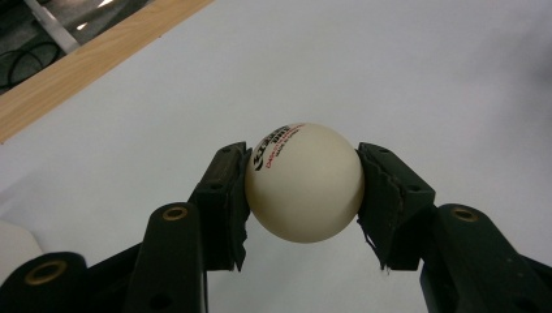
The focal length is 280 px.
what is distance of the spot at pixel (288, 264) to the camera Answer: 21.7 cm
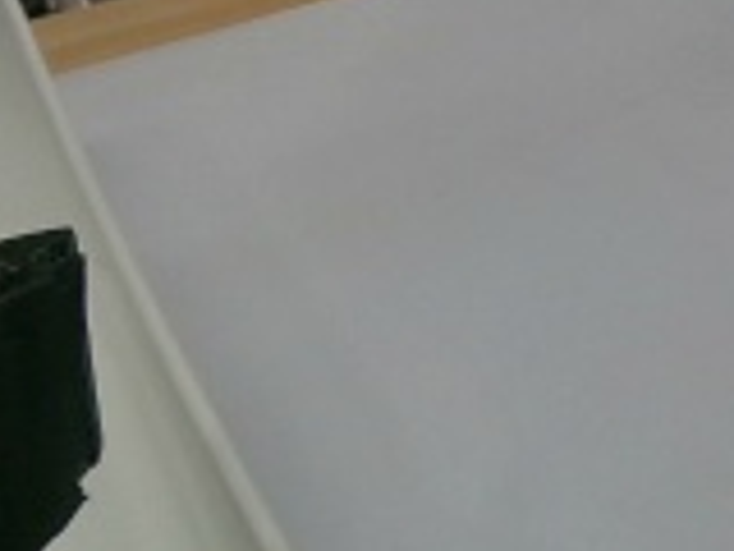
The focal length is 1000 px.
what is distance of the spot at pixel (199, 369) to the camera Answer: 29.0 cm
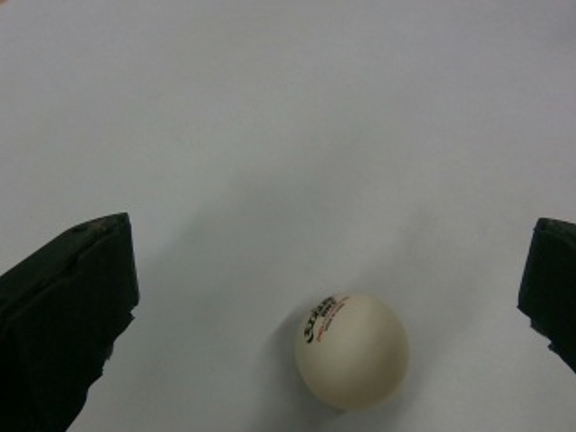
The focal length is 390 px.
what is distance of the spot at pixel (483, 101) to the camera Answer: 21.0 cm
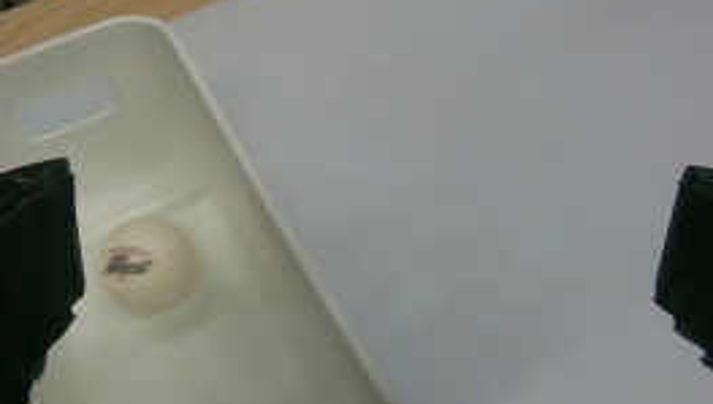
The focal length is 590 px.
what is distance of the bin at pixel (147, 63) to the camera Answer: 23.3 cm
